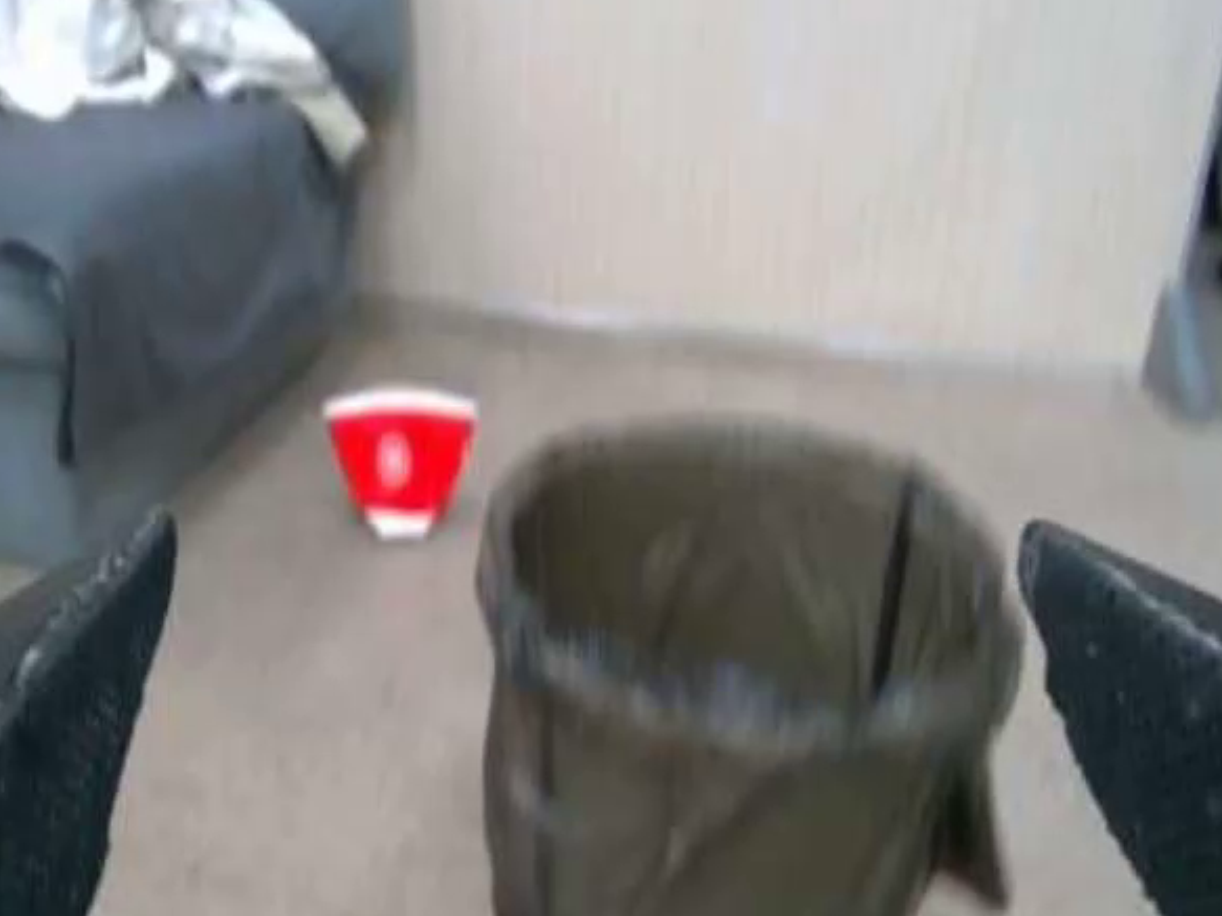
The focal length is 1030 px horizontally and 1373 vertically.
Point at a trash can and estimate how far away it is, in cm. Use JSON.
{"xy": [734, 793], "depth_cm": 39.6}
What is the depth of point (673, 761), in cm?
39.6
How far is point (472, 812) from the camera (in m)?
0.736
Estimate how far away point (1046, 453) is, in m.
1.243
